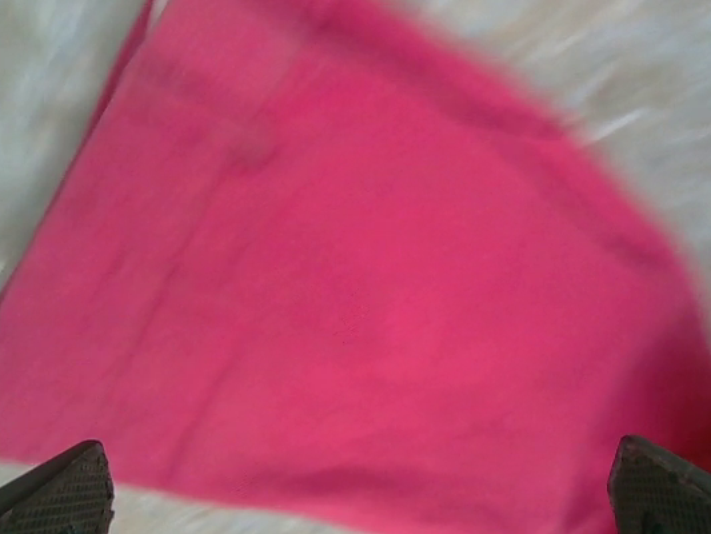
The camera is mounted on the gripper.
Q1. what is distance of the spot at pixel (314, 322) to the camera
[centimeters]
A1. Its depth is about 23.0 cm.

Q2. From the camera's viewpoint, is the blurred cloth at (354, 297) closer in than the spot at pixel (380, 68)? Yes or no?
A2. no

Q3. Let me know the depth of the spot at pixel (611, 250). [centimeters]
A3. The spot at pixel (611, 250) sits about 32.3 cm away.

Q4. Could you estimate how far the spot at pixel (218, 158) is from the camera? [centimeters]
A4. Depth: 18.2 cm.

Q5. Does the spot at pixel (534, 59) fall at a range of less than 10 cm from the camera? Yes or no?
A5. no

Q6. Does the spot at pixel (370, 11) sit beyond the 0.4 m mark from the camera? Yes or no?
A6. no

